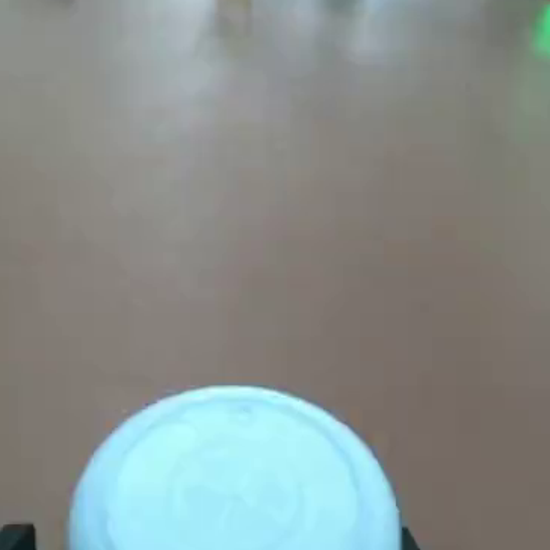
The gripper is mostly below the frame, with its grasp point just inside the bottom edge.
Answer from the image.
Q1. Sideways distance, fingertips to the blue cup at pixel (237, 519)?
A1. right by 0.9 centimetres

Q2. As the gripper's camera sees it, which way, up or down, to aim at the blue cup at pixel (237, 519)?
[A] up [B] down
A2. [A]

